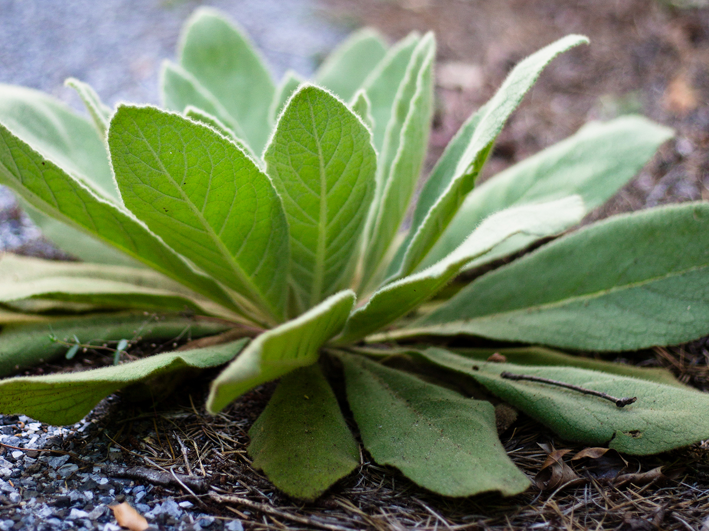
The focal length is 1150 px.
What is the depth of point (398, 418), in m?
0.51
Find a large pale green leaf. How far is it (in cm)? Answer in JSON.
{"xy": [69, 196], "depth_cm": 52.8}
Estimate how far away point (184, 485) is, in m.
0.49
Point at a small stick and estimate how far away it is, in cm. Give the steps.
Location: (572, 388)
Edges: (501, 371), (634, 403)
Size in the image = √((634 - 501)² + (403 - 371)²) = 137 px
Physical size ≈ 6.0 cm
Distance from the camera = focal length × physical size / size in the image = 1150 × 6.0 / 137 = 50.4 cm
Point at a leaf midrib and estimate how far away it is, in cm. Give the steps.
Location: (209, 226)
Edges: (136, 121), (275, 316)
Size in the image = √((275 - 136)² + (316 - 121)²) = 239 px
Physical size ≈ 11.5 cm
Distance from the camera = focal length × physical size / size in the image = 1150 × 11.5 / 239 = 55.3 cm
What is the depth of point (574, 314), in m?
0.56
